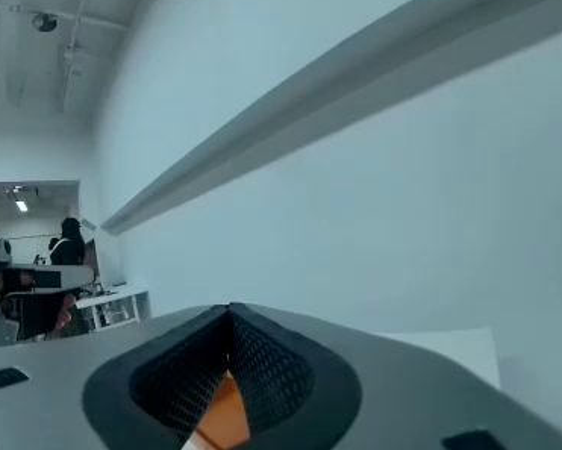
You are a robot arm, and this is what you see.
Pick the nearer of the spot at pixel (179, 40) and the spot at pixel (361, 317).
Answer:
spot at pixel (361, 317)
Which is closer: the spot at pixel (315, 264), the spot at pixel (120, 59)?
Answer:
spot at pixel (315, 264)
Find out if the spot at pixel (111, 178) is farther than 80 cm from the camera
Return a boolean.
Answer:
True
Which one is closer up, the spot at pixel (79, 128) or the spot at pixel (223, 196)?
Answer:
spot at pixel (223, 196)
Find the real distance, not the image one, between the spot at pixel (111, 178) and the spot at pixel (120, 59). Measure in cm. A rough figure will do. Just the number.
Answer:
115
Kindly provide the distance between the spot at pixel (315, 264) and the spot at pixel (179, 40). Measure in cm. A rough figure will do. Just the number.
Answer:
126
